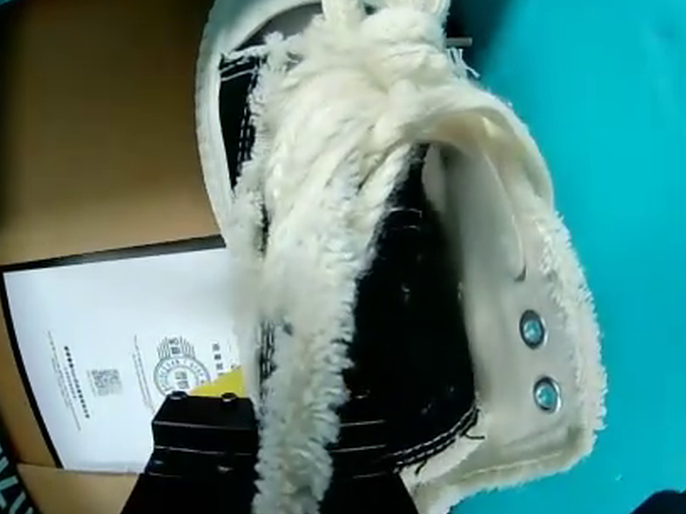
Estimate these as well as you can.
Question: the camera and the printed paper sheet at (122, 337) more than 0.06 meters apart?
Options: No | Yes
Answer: Yes

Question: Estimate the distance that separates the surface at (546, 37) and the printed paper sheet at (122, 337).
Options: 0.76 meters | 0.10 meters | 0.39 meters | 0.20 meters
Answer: 0.20 meters

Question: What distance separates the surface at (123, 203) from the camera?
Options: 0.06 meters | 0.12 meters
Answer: 0.12 meters

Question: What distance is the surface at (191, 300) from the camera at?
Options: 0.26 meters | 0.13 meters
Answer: 0.13 meters

